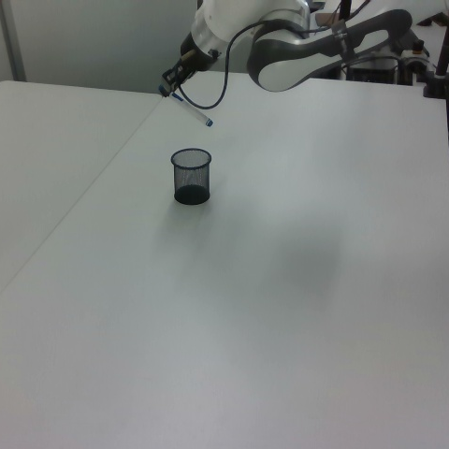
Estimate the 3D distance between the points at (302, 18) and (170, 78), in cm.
26.9
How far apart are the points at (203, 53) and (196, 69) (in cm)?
4.0
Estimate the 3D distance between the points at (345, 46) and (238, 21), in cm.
18.4
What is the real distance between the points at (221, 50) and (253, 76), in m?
0.098
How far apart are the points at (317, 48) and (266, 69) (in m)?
0.086
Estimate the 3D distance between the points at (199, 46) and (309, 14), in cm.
19.7
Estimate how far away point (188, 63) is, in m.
1.089
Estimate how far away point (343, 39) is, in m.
0.888
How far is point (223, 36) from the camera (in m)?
1.001
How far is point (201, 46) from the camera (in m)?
1.037
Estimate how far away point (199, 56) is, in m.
1.064
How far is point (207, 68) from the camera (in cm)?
109.9
